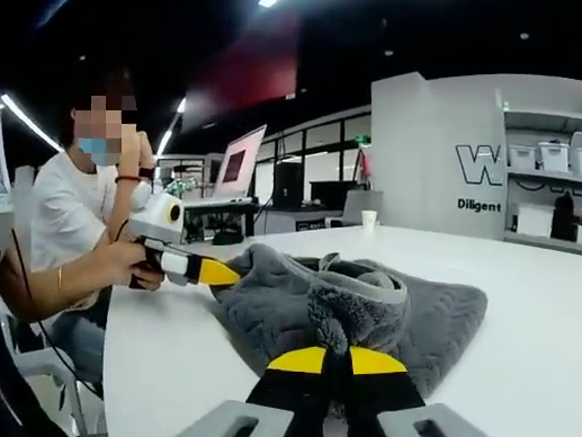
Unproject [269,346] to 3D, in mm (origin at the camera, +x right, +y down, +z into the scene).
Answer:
(-19, 97, 164)

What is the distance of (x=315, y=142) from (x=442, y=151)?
274.4cm

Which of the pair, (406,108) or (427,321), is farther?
(406,108)

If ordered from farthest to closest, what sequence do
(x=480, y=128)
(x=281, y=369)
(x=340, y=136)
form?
(x=340, y=136) > (x=480, y=128) > (x=281, y=369)

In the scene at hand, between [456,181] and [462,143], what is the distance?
46.9 cm

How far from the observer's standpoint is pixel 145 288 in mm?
290

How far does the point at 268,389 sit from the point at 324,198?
139.55 inches

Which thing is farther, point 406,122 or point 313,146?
point 313,146

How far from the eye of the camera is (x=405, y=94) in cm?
243.6

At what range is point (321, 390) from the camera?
0.065m

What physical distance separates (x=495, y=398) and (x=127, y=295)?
1.490 ft

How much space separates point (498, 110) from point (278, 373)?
307.3cm

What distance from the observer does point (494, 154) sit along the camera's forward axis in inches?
71.11

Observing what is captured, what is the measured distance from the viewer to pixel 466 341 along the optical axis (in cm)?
15.1

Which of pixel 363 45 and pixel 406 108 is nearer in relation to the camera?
pixel 363 45

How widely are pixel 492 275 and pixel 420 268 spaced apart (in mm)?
165

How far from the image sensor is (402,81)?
2446 mm

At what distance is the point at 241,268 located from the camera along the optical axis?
280 mm

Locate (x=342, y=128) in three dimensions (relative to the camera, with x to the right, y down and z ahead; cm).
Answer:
(90.3, -166.3, 409.6)

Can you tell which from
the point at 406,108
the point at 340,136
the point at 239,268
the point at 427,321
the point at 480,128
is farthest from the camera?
the point at 340,136

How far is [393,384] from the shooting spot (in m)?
0.062

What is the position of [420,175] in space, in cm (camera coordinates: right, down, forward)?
(147.0, -53.0, 242.8)

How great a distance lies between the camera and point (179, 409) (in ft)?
0.363
